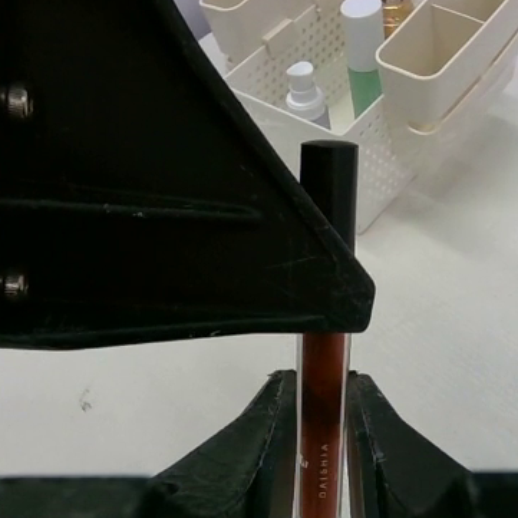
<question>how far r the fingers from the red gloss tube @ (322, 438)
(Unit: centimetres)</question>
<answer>about 1.4cm</answer>
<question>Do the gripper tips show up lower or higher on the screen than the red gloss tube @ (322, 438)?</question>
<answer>higher</answer>
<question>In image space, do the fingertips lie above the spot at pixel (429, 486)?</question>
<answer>yes</answer>
